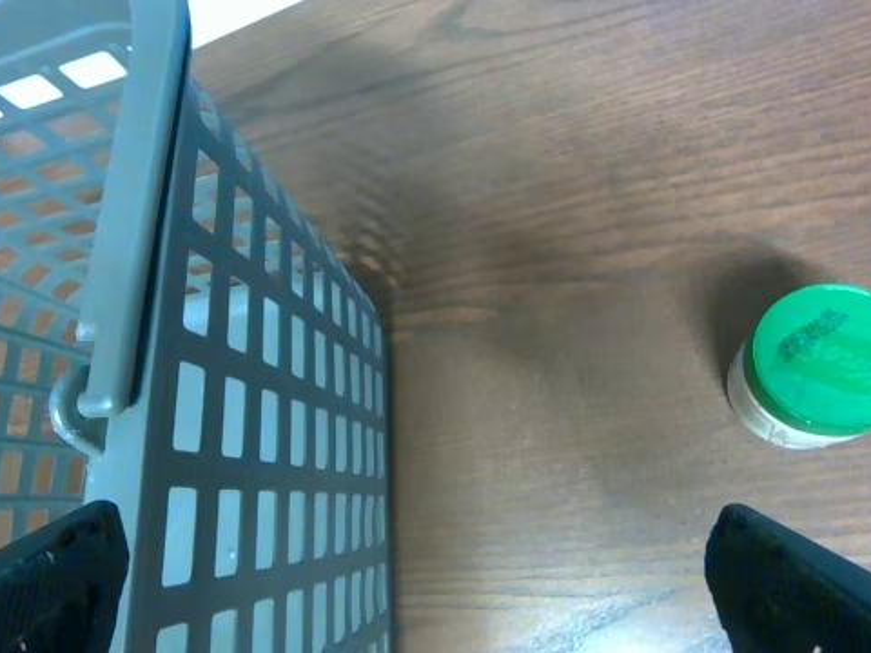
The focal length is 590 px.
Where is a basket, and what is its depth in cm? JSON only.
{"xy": [109, 341], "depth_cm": 12.8}
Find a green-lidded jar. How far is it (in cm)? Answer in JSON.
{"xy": [831, 365], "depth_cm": 24.9}
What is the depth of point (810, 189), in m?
0.35
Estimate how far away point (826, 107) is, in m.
0.36
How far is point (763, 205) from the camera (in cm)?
36.0
